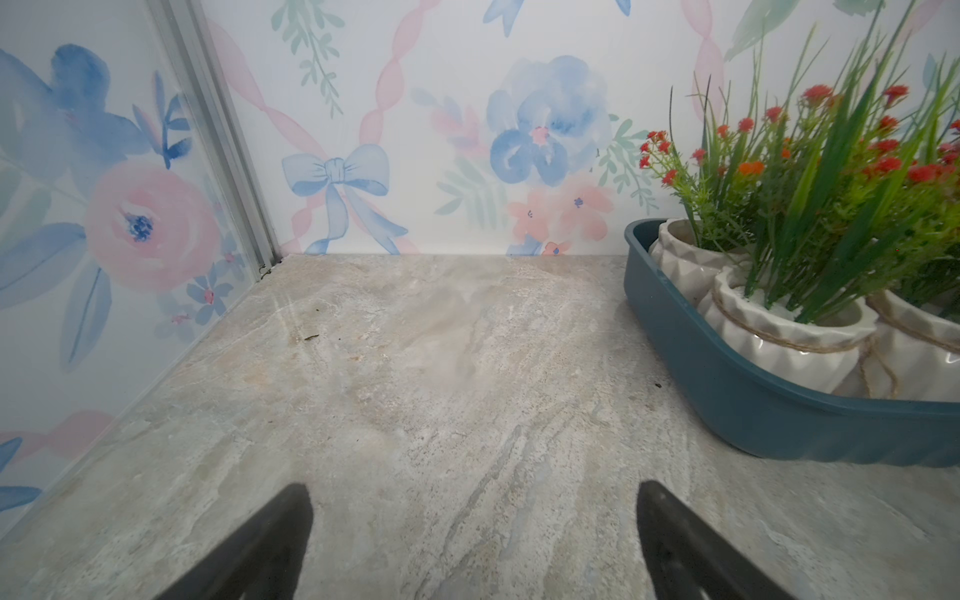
**Question:** distance from fingertips to the potted gypsophila located at (828,186)?
(a) 40 mm
(b) 246 mm
(c) 73 mm
(d) 134 mm
**Answer:** (b)

**Question:** Approach-axis distance from fingertips to the white pot located at (818,371), please.
(a) 38 mm
(b) 174 mm
(c) 105 mm
(d) 63 mm
**Answer:** (c)

**Question:** Identify whether the white pot located at (818,371) is left or right of the gripper in the image.
(a) right
(b) left
**Answer:** (a)

